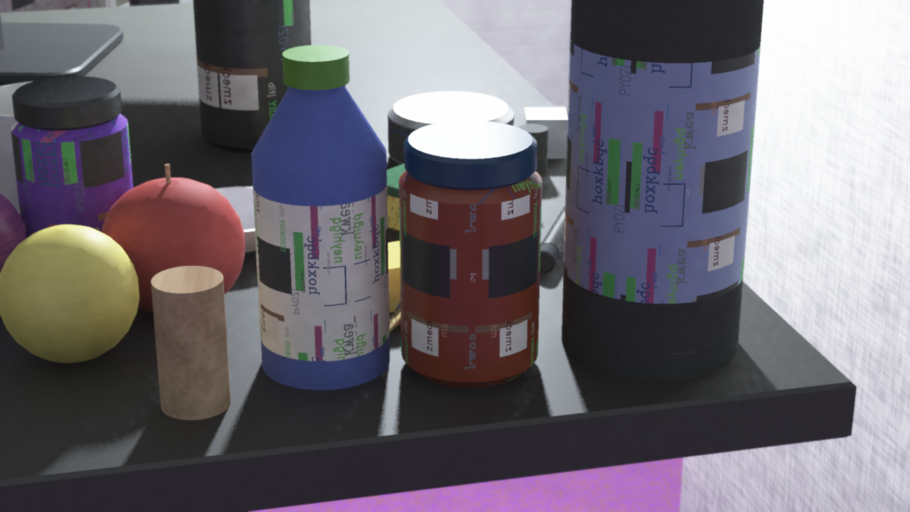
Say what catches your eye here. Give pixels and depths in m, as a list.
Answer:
- bottle [321,230]: 0.695 m
- jar [470,252]: 0.695 m

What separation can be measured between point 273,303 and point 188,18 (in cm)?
76.9

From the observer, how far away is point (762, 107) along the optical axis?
1.535m

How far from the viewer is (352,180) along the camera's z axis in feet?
2.269

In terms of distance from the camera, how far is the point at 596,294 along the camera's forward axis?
2.400 feet

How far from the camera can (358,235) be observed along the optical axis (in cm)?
70.3

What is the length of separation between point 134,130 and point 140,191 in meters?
0.334

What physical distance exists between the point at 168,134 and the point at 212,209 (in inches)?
13.03

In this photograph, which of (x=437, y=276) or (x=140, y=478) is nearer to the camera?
(x=140, y=478)

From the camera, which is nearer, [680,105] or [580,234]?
[680,105]

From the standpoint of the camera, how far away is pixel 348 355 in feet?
2.367

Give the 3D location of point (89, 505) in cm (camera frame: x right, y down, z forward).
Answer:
(-15.6, 10.7, 66.0)

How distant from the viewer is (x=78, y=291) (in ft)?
2.348

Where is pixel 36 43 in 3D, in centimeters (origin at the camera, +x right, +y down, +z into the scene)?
(-35.4, -18.0, 130.4)

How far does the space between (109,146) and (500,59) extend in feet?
1.775

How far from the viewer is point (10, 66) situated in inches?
48.52

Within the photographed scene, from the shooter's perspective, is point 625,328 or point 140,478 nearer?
point 140,478

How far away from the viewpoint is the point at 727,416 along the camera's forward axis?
72.2cm
